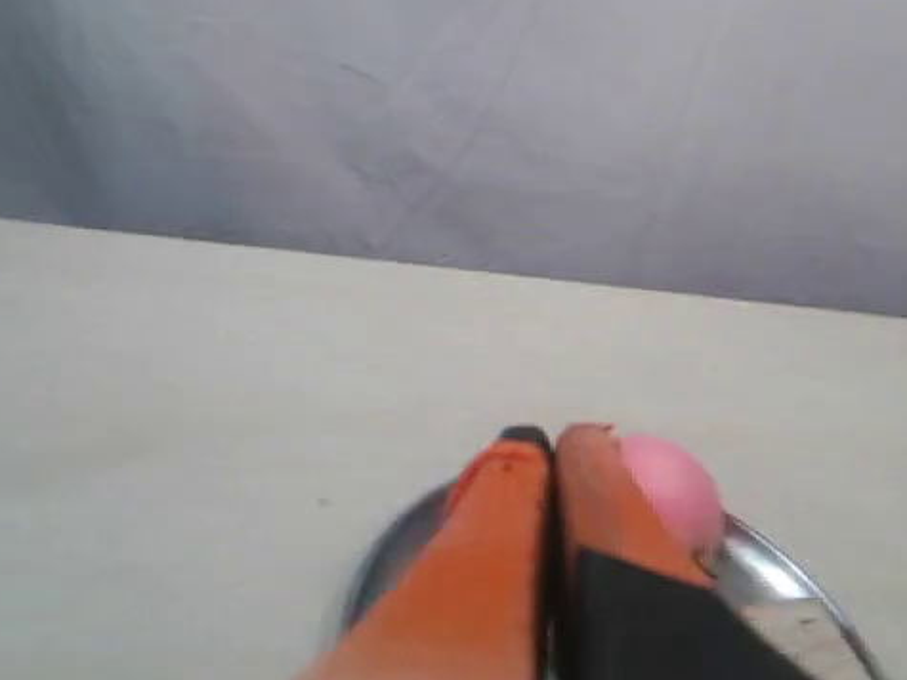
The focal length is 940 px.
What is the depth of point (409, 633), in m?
0.072
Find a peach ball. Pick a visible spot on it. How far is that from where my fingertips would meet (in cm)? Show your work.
Where the fingertips would meet: at (559, 493), depth ≈ 12.0 cm
Peach ball: at (674, 486), depth ≈ 46.5 cm
Forward = object depth - fingertip depth = 46.5 - 12.0 = 34.5 cm
Right of the fingertips ≈ 6.2 cm
Down from the fingertips ≈ 8.8 cm
Straight-line distance = √(forward² + right² + down²) = √(34.5² + 6.2² + 8.8²) = 36.1 cm
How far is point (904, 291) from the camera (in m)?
1.032
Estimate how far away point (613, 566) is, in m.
0.083
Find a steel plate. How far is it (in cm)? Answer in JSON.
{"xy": [806, 602], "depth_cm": 44.9}
